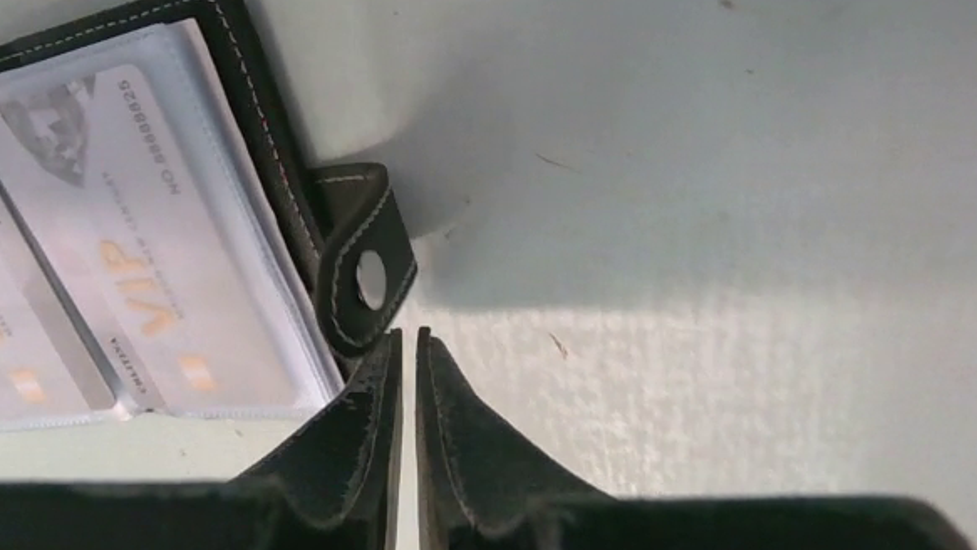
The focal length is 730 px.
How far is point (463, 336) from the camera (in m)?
0.161
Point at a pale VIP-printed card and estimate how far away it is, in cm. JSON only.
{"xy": [81, 148], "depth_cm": 15.3}
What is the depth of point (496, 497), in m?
0.072
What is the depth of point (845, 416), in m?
0.141
